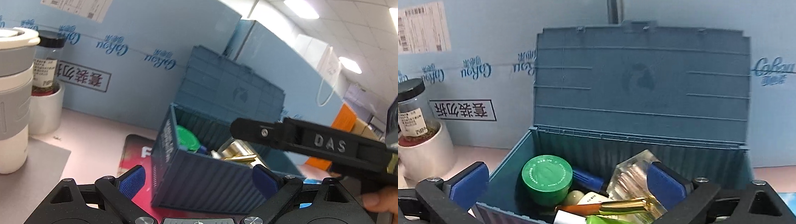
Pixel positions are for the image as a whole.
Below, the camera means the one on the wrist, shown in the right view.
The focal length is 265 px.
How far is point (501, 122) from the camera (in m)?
0.38
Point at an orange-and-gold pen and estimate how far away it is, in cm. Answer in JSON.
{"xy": [612, 207], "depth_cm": 18.3}
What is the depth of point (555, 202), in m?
0.24
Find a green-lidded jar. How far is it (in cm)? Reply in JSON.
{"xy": [545, 179], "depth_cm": 23.4}
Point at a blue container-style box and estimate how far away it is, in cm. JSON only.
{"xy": [507, 169], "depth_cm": 22.5}
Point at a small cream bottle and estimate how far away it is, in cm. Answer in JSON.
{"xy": [576, 197], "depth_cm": 24.1}
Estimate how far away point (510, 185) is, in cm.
22.9
